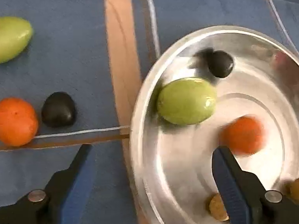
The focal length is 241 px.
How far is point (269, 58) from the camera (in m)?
0.242
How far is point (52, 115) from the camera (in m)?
0.164
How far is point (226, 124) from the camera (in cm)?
22.0
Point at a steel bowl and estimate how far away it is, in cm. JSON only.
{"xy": [144, 185], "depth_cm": 14.9}
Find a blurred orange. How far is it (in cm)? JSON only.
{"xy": [242, 134], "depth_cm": 19.8}
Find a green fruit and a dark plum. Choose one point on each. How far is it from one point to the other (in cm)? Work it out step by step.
Green fruit: pixel (186, 101), depth ≈ 17.9 cm
Dark plum: pixel (219, 63), depth ≈ 21.8 cm
Difference in the image plane ≈ 4.9 cm
Depth difference = 21.8 − 17.9 = 3.9 cm
Distance = √(difference in the image plane² + depth difference²) = √(4.9² + 3.9²) = 6.3 cm
